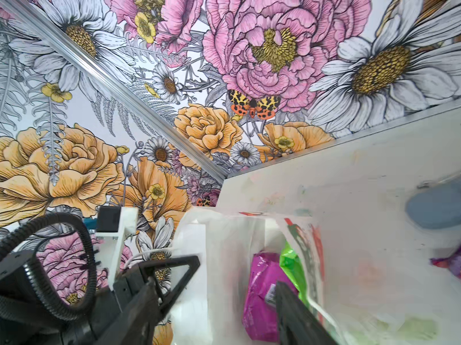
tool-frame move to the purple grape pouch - 2.8 in to the right, 8.7 in down, 4.5 in forward
